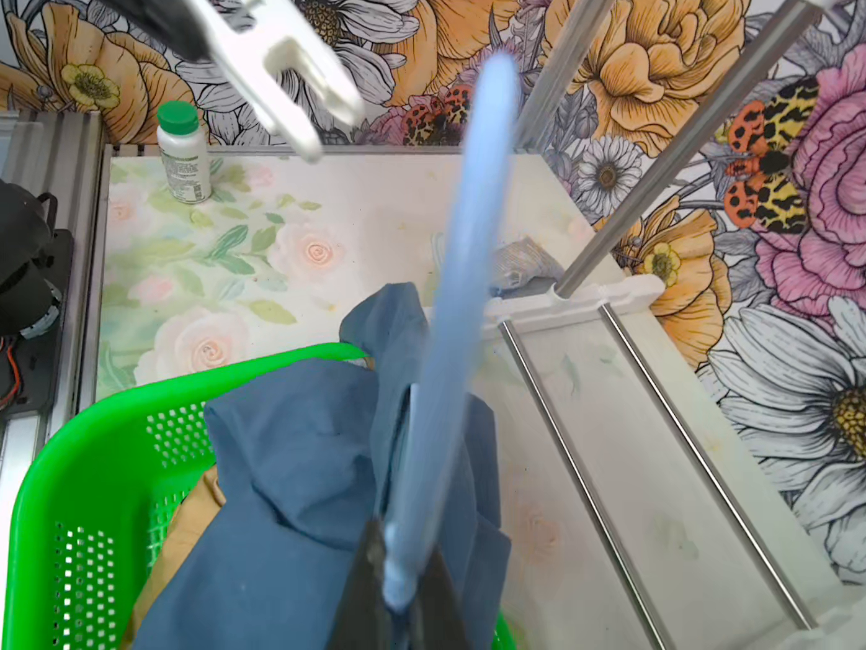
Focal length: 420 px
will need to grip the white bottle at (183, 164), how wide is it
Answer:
Around 5.0 centimetres across.
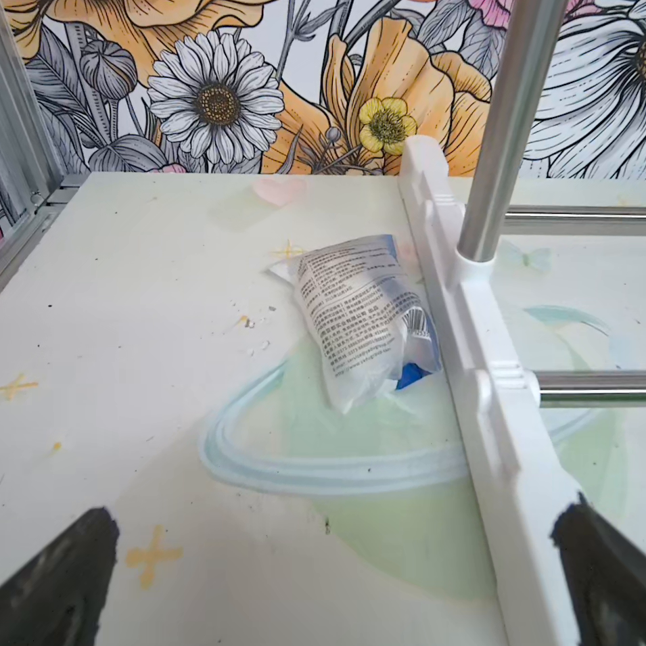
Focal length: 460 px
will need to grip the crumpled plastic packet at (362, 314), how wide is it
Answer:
Around 7.1 centimetres across.
